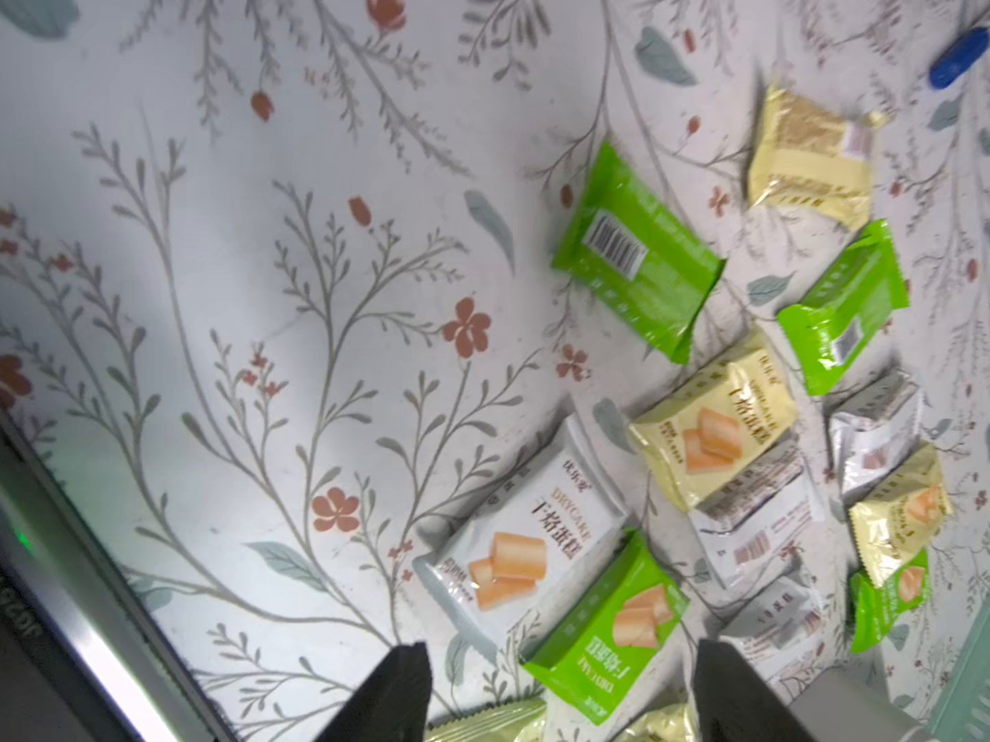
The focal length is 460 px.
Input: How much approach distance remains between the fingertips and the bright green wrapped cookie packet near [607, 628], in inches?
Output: 3.1 in
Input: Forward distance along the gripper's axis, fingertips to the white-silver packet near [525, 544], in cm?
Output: 7.8 cm
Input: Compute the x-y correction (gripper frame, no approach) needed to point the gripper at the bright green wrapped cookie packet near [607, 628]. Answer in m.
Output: 0.023 m right and 0.087 m down
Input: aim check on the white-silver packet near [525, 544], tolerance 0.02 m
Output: Nope
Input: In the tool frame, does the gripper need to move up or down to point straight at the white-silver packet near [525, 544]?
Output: Down
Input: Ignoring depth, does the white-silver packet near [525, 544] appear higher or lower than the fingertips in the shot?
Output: Higher
